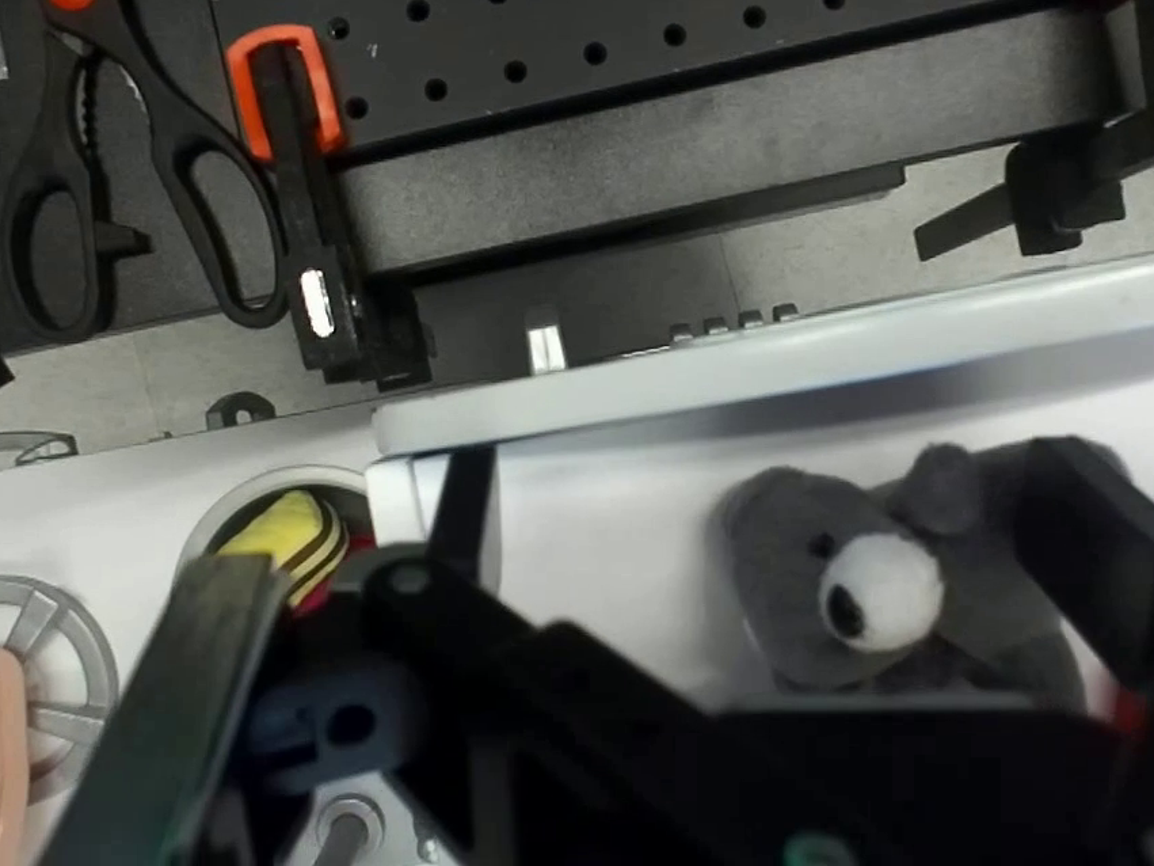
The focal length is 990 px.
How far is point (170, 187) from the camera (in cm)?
31.4
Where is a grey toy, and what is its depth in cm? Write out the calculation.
Position in the image: (892, 603)
Endpoints: (745, 615), (1026, 575)
Size in pixels = sqrt((1026 - 745)**2 + (615 - 575)**2) = 284 px
Actual size ~ 4.6 cm
Depth = focal length * actual size / size in pixels = 990 * 4.6 / 284 = 16.0 cm
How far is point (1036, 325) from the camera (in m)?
0.14
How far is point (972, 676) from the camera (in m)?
0.17
